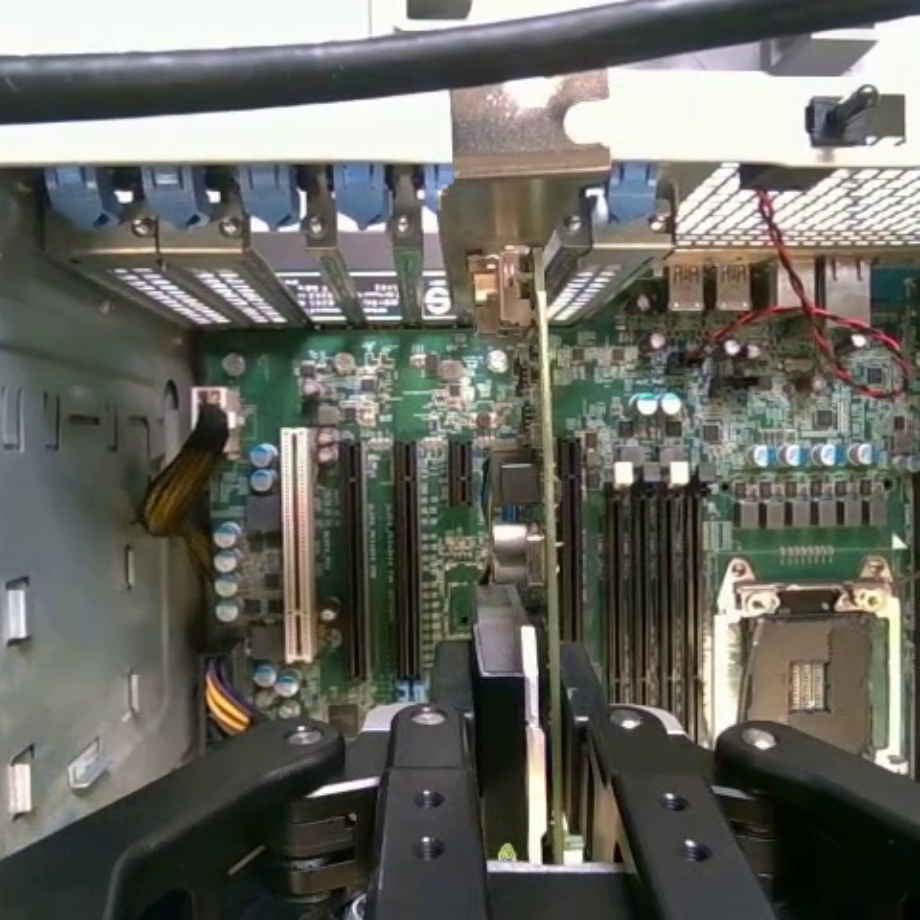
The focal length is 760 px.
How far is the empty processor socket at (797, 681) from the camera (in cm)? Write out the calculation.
Physical size ≈ 4.8 cm
Edges: (751, 680), (870, 684)
Size in the image = √((870 − 751)² + (684 − 680)²) = 119 px
Distance = focal length × physical size / size in the image = 760 × 4.8 / 119 = 30.7 cm
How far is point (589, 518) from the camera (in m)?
0.291
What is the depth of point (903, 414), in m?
0.296
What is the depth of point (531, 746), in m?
0.127
